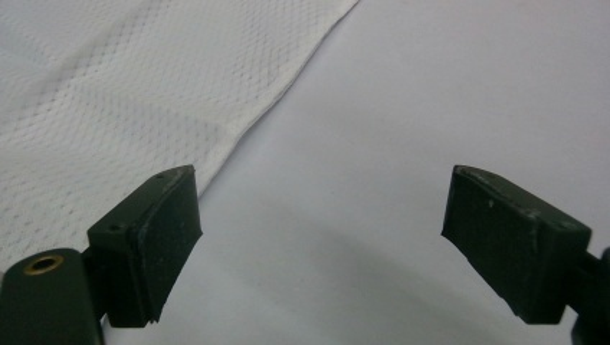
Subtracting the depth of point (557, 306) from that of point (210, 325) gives 6 cm.
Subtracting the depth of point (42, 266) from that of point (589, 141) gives 10 cm.
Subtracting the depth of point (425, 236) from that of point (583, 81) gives 4 cm.
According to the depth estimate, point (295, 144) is 17 cm from the camera.
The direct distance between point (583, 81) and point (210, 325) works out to 24 cm.
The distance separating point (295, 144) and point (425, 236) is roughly 8 cm.
